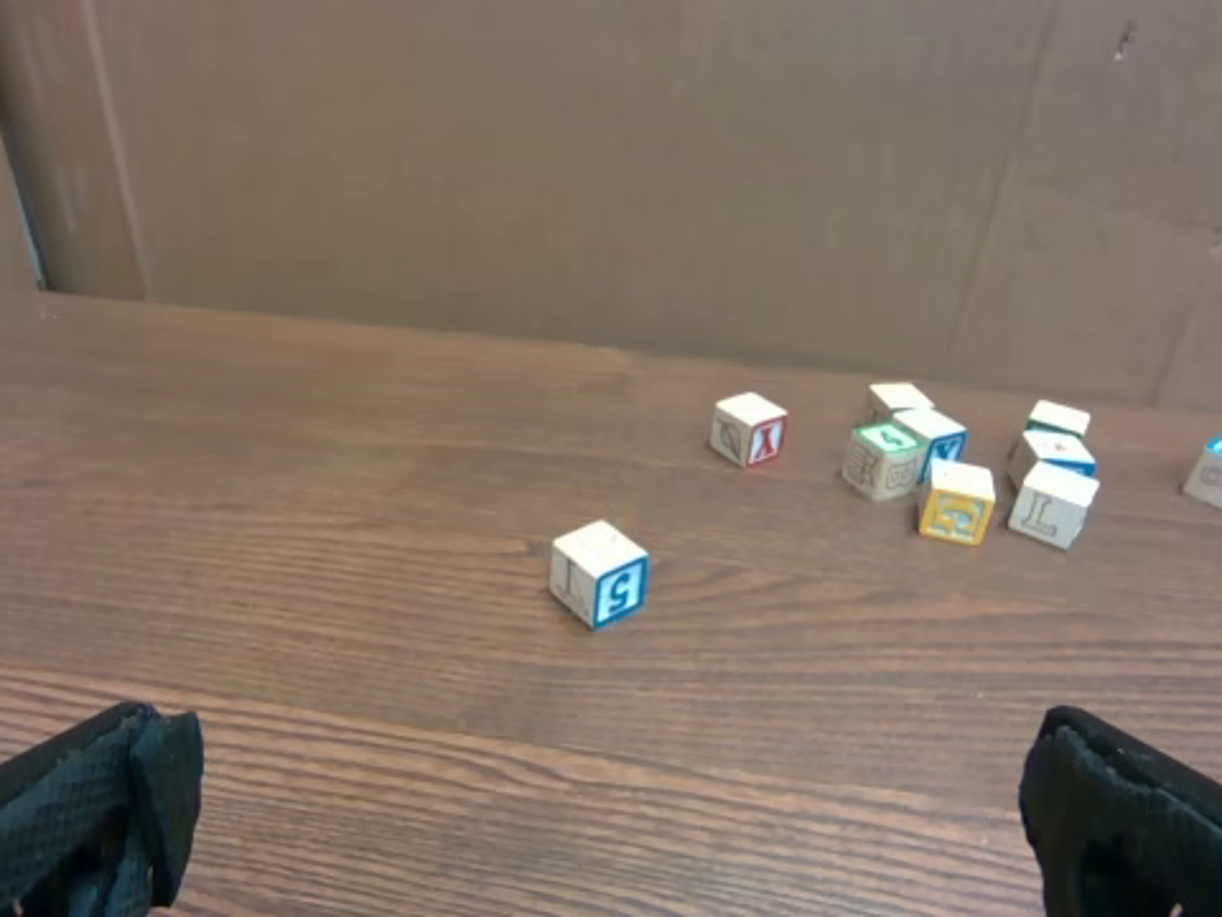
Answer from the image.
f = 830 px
To grasp the green-faced cube located at <887, 454>, the gripper must open about 0.04 meters.
The camera is separated from the green-faced cube located at <887, 454> by 0.44 meters.
The width of the white-sided cube located at <596, 561> is 0.05 meters.
The breadth of the pale cube located at <749, 421> is about 0.04 meters.
